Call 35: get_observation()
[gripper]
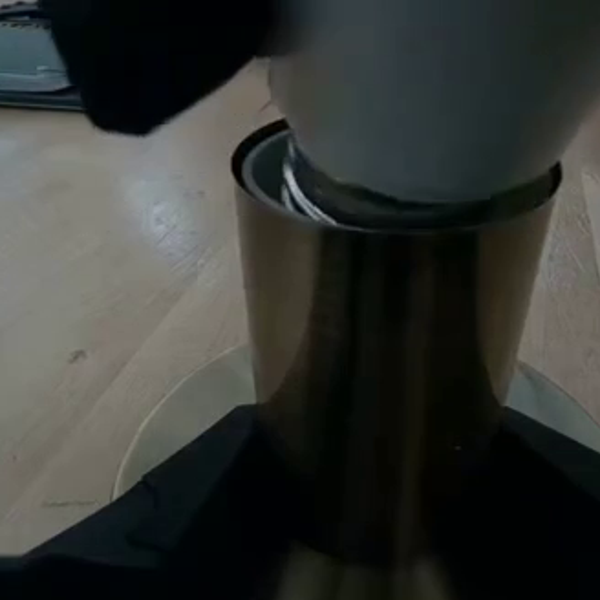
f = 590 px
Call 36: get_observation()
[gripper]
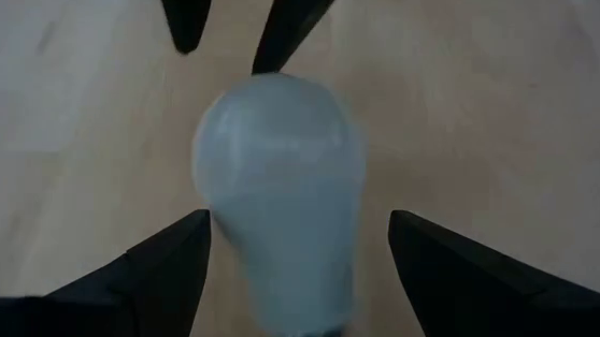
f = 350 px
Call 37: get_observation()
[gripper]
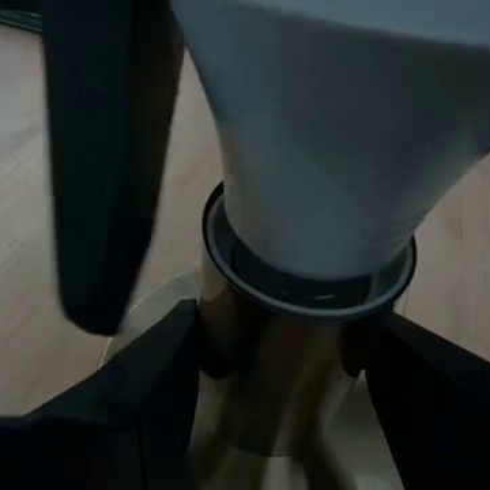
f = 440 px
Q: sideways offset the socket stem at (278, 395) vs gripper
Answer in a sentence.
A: Taken left-right from the claw, the socket stem at (278, 395) is located 0.2 centimeters left.
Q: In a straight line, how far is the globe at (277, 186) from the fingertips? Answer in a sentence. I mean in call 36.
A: The globe at (277, 186) is located 1.5 centimeters from the end effector's fingertips.
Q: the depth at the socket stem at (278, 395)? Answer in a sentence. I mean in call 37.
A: Relative to the camera, the socket stem at (278, 395) sits at a depth of 9.4 centimeters.
